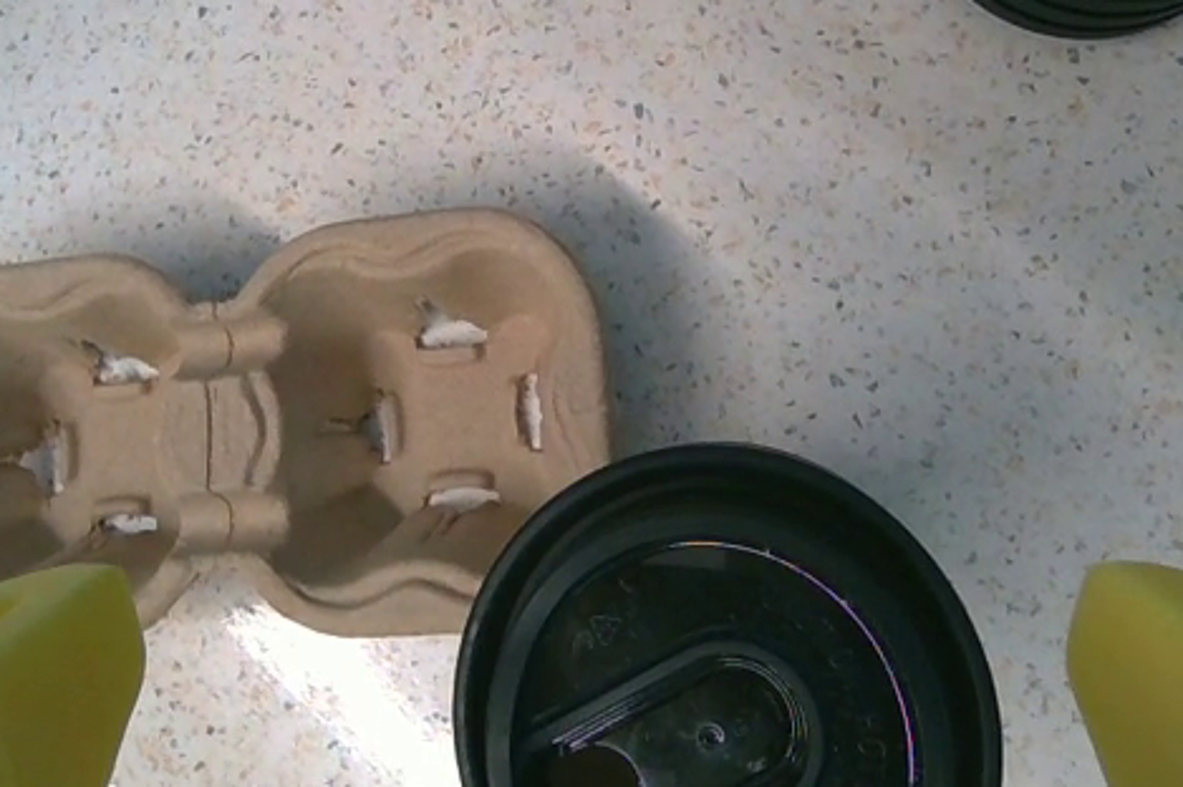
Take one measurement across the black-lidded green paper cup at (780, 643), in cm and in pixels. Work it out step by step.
Actual size ≈ 8.3 cm
Endpoints: (462, 643), (979, 643)
Apparent size = 979 − 462 = 517 px
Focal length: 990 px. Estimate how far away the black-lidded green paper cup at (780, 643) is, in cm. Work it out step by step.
Depth = focal length × actual size / apparent size = 990 × 8.3 / 517 = 15.9 cm
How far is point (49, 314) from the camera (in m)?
0.278
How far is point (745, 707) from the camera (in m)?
0.152
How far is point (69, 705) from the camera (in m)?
0.083
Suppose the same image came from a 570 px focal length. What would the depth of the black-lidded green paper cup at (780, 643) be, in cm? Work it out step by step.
Depth = focal length × actual size / apparent size = 570 × 8.3 / 517 = 9.2 cm
